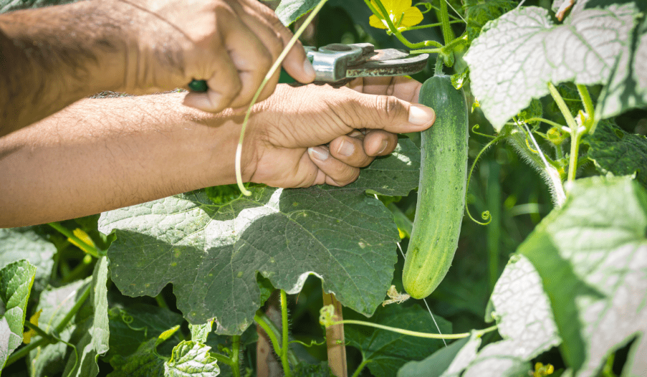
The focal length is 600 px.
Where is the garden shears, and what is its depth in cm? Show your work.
Location: (352, 62)
Opposite edges: (189, 84), (428, 57)
Apparent size = sqrt((428 - 189)^2 + (84 - 57)^2) = 241 px
Actual size ≈ 17.1 cm
Distance = focal length * actual size / apparent size = 600 * 17.1 / 241 = 42.6 cm
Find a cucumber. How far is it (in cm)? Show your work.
Location: (437, 189)
Opposite edges: (426, 296), (449, 76)
Apparent size = sqrt((449 - 426)^2 + (296 - 76)^2) = 221 px
Actual size ≈ 15.5 cm
Distance = focal length * actual size / apparent size = 600 * 15.5 / 221 = 42.1 cm
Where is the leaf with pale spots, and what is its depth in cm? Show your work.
Location: (262, 245)
Opposite edges: (112, 265), (394, 224)
Apparent size = sqrt((394 - 112)^2 + (265 - 224)^2) = 285 px
Actual size ≈ 21.6 cm
Distance = focal length * actual size / apparent size = 600 * 21.6 / 285 = 45.5 cm
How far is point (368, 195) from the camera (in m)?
0.475
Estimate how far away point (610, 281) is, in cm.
26.3
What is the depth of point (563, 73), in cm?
30.2
